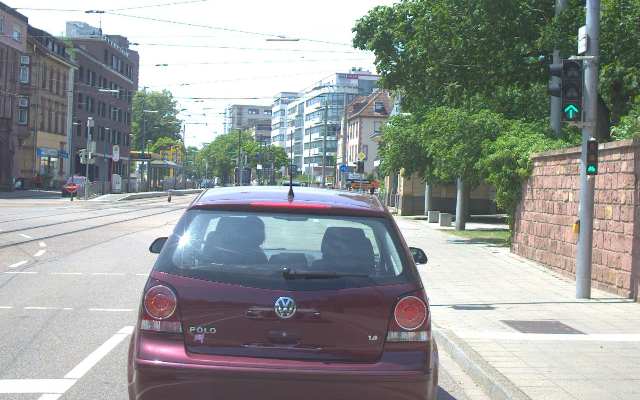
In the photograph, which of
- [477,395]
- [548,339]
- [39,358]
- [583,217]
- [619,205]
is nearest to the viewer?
[477,395]

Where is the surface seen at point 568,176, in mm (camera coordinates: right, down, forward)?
(4300, -332, 19569)

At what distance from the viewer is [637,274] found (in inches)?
602

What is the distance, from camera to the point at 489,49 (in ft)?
88.0

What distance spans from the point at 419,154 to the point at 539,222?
3164 cm

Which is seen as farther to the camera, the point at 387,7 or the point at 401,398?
the point at 387,7

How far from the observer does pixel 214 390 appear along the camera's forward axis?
5.48 m

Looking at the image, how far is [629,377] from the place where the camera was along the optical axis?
861 cm

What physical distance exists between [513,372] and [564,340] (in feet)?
7.53

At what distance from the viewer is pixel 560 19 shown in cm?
2720

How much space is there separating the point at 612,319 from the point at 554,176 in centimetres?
812

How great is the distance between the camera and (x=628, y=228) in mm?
15823

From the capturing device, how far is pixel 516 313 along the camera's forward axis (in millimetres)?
13671

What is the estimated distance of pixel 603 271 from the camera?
16827mm

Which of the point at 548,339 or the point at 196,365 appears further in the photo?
the point at 548,339

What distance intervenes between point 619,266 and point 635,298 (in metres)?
1.00

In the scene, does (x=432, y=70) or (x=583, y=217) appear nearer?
(x=583, y=217)

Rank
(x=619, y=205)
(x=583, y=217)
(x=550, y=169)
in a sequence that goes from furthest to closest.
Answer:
(x=550, y=169) > (x=583, y=217) > (x=619, y=205)

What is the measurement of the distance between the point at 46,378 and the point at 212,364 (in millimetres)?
3228

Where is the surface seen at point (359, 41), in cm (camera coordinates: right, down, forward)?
(107, -390, 2902)

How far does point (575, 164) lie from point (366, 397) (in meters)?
14.3

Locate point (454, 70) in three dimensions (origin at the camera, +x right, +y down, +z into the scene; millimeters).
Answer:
(3589, -3281, 30004)

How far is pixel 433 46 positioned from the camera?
89.1ft
